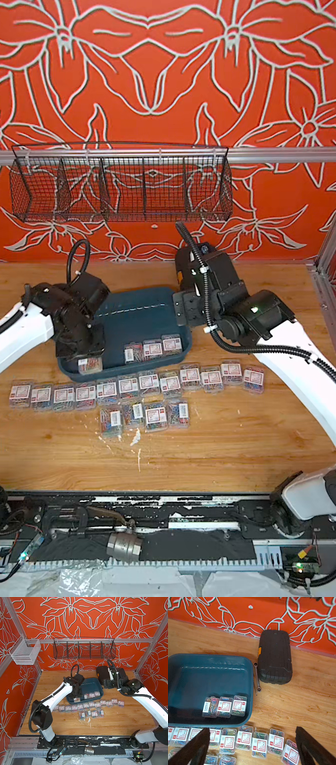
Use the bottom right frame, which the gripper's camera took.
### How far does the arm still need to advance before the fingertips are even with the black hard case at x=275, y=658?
About 0.334 metres, forward only.

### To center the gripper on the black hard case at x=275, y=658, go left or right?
Pretty sure it's right.

